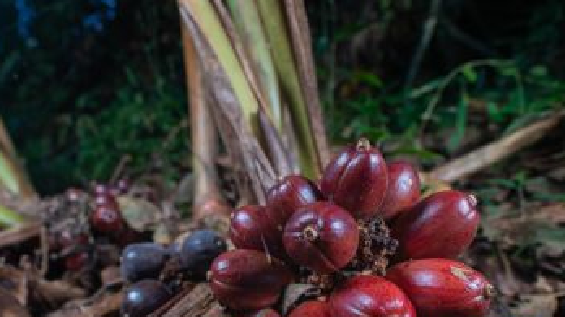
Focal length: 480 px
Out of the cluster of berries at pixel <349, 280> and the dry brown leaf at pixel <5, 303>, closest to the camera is the cluster of berries.
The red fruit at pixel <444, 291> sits 15.5 cm from the camera.
